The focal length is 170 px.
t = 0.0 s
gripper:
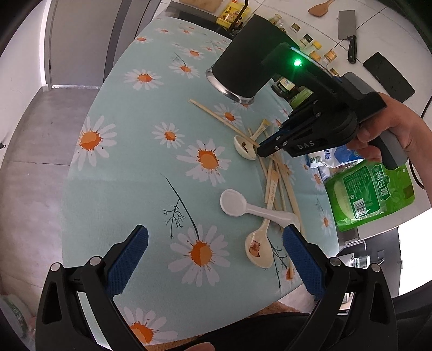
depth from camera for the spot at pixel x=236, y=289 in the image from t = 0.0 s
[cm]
14.9 cm
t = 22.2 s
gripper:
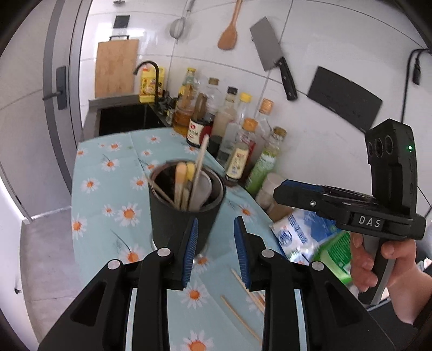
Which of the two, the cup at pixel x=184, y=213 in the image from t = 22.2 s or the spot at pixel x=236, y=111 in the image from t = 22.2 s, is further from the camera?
the spot at pixel x=236, y=111 in the image from t = 22.2 s
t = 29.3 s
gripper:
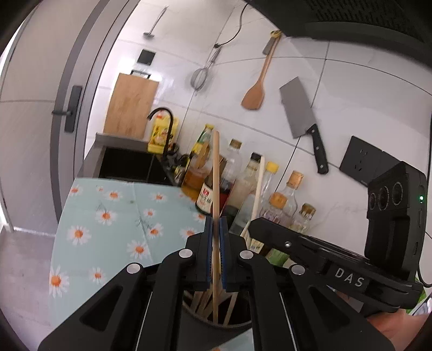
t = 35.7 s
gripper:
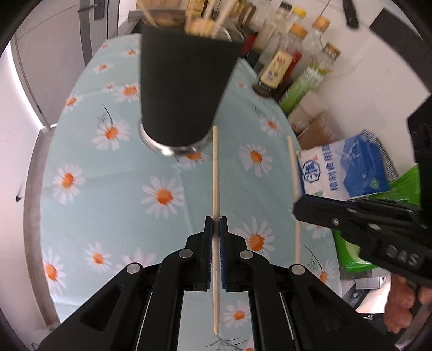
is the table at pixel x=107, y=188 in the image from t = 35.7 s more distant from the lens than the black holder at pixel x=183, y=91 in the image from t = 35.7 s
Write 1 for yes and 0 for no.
1
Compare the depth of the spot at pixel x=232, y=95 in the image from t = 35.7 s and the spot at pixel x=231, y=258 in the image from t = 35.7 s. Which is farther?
the spot at pixel x=232, y=95 in the image from t = 35.7 s
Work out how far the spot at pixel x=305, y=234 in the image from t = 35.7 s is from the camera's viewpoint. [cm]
23.3 cm
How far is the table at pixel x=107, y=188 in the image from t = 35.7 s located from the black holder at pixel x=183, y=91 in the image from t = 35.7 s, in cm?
14.9 cm
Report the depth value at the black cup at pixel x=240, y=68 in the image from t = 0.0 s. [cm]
25.0 cm
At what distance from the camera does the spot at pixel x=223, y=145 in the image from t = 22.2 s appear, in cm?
52.6 cm
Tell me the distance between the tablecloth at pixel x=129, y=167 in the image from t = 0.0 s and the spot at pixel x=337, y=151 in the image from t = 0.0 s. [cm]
45.3 cm
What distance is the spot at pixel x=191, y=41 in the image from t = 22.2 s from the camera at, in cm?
63.1 cm
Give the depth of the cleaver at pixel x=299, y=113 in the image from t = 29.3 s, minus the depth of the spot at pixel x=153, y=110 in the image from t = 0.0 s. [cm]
19.7 cm
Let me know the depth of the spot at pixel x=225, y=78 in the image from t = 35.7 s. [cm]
14.5 cm
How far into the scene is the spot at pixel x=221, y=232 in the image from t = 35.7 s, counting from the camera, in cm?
9.9 cm
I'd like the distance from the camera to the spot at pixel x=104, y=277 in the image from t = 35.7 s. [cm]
13.7 cm
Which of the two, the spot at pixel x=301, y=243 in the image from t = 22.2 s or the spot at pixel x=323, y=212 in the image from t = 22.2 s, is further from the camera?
the spot at pixel x=301, y=243 in the image from t = 22.2 s
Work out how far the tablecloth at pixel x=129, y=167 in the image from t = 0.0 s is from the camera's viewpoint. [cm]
14.5 cm
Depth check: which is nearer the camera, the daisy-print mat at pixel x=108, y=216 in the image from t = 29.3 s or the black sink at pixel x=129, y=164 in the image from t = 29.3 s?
the daisy-print mat
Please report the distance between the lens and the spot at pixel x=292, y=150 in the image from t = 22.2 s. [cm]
40.1 cm
